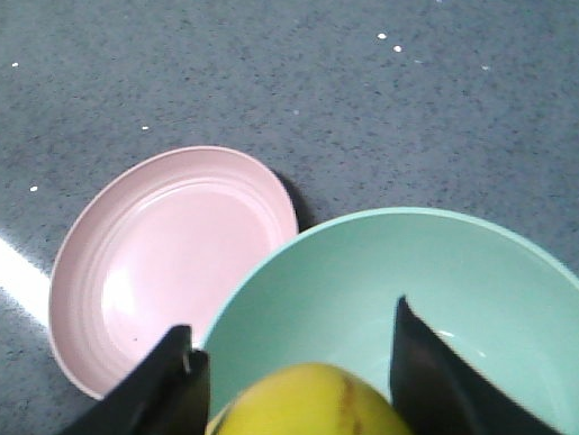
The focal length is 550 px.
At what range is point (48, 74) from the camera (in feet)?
1.926

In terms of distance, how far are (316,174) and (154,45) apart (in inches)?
9.84

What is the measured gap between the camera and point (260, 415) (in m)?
0.088

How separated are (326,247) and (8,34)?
1.795ft

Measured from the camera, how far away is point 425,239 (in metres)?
0.282

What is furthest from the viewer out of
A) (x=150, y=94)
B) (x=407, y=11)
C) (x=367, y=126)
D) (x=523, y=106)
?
(x=150, y=94)

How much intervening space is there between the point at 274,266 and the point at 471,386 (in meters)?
0.199

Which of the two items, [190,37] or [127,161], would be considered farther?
[190,37]

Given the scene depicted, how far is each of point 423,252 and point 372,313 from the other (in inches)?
2.23

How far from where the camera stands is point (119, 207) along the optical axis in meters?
0.450

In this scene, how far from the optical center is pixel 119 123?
51.9cm

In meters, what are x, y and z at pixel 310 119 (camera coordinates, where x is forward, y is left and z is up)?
(0.449, -0.017, 0.079)

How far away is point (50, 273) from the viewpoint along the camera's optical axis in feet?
1.507

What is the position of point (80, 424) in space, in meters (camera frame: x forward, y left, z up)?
(0.086, 0.032, -0.032)

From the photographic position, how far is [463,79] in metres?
0.423

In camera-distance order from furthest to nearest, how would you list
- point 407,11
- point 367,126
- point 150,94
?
point 150,94
point 407,11
point 367,126

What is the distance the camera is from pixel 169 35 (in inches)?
21.95

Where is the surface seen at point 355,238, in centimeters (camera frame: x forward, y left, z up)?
(29.2, -3.5, -1.1)

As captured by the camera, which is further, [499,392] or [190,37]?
[190,37]

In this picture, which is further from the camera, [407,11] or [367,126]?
[407,11]

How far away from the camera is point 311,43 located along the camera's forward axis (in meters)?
0.490

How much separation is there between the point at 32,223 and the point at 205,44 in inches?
9.05
